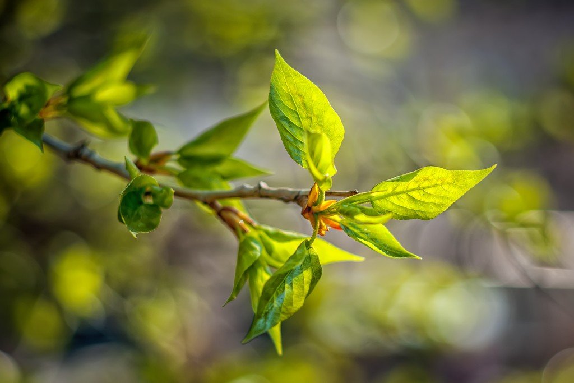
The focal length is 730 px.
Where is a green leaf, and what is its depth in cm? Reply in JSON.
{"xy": [424, 191], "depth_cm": 23.1}
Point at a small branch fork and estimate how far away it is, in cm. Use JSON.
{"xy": [184, 194], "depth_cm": 26.3}
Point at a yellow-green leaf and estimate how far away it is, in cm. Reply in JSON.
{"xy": [301, 112], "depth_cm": 23.3}
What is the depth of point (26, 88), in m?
0.279
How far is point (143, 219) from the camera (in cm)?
23.5
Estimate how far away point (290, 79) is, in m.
0.231
